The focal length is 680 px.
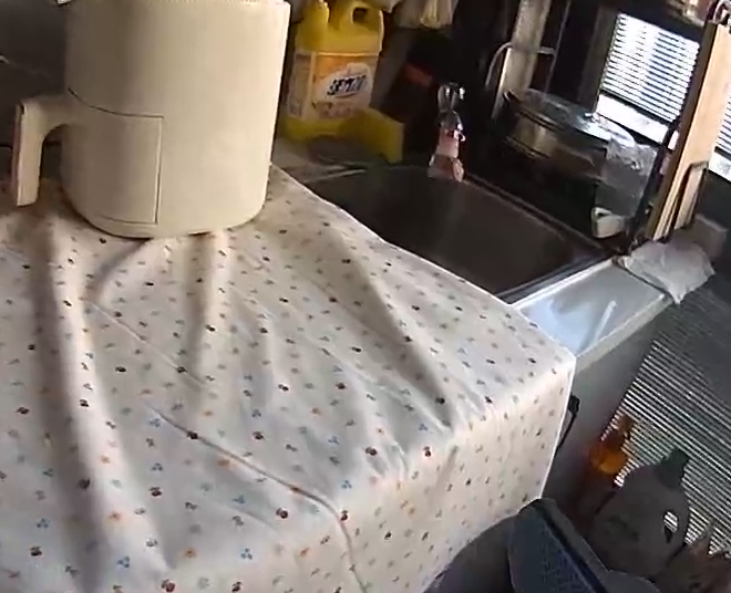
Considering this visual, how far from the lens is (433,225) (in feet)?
3.378

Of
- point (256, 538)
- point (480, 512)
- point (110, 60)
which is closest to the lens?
point (256, 538)

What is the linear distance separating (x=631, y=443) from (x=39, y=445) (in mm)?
1092

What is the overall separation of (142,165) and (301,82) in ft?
1.322

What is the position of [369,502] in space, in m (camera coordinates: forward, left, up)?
(0.447, -0.005, -0.139)

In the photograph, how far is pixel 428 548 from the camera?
0.541m

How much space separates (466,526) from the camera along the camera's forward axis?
59.4cm

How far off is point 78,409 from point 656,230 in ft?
2.418

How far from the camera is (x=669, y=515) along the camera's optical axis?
1.077 m

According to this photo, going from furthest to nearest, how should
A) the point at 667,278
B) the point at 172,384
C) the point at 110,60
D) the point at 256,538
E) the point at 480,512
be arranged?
the point at 667,278 > the point at 480,512 > the point at 110,60 > the point at 172,384 > the point at 256,538

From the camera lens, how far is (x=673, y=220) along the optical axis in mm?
886

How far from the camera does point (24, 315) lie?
1.682 feet

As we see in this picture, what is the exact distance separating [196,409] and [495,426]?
0.802 ft

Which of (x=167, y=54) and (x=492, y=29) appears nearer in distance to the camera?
(x=167, y=54)

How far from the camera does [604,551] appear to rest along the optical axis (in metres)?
1.153

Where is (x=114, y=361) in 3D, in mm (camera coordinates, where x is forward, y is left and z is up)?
(494, 190, -49)

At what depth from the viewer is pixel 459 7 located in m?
1.035

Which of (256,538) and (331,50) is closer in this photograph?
(256,538)

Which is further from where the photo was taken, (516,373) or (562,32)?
(562,32)

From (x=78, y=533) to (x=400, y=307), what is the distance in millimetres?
364

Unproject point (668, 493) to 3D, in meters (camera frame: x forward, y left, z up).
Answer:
(1.074, -0.542, -0.331)

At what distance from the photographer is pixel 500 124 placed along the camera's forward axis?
0.994 meters

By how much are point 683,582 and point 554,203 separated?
28.00 inches
